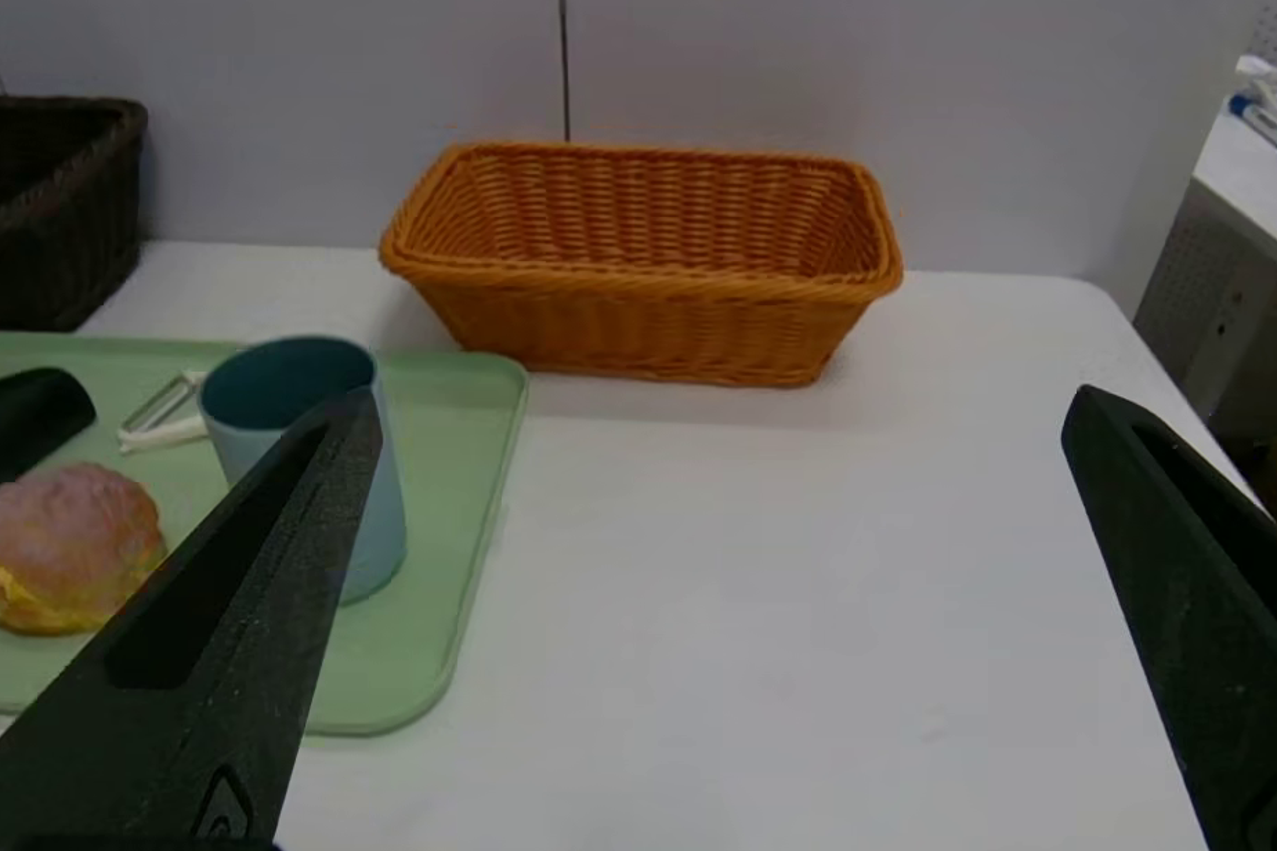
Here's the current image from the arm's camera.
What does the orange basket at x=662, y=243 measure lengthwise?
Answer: 0.284 meters.
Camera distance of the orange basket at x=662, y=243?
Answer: 0.635 meters.
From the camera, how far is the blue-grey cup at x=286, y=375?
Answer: 0.389 meters.
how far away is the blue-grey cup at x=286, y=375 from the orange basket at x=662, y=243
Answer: 0.320 meters.
